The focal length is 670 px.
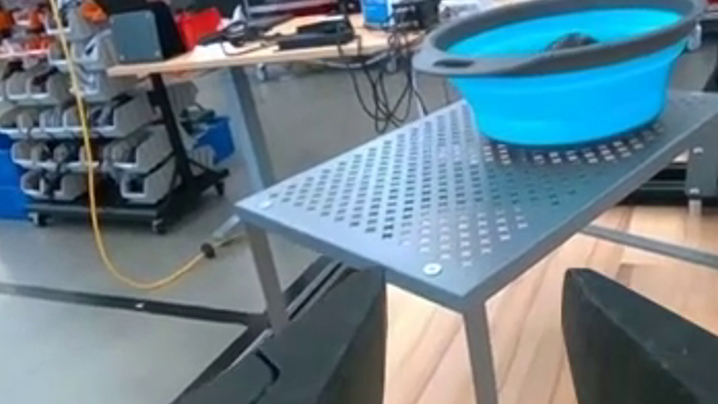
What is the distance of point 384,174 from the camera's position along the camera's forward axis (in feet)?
1.62

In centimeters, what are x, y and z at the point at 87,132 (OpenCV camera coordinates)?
(-116.4, -30.0, 298.5)

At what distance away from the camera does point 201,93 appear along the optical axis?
3.83 metres

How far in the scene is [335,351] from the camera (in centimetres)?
7.6

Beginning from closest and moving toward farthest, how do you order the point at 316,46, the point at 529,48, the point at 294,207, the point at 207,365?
the point at 294,207 → the point at 529,48 → the point at 207,365 → the point at 316,46

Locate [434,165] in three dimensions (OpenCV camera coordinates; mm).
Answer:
(56, -27, 488)

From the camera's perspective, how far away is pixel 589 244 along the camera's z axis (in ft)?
2.09

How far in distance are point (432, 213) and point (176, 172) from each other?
2.93 meters

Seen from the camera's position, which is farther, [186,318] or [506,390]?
[186,318]

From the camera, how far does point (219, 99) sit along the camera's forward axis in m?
3.80

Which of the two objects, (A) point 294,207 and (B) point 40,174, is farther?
(B) point 40,174

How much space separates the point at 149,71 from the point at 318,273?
102.9 cm

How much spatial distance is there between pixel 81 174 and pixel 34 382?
4.375 ft

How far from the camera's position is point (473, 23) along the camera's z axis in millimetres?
542

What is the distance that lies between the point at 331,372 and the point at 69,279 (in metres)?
2.99

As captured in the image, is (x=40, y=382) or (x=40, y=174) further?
(x=40, y=174)

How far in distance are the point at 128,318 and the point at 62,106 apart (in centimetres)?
121.2

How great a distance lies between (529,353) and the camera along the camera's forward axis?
0.51 metres

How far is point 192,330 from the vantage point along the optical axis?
222.2 cm

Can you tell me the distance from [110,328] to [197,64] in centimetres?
96.6

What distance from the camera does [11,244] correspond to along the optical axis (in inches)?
130.73

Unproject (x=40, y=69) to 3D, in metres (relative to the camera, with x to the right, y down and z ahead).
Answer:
(-1.447, -0.610, 3.160)

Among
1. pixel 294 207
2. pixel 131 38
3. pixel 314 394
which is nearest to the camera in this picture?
pixel 314 394
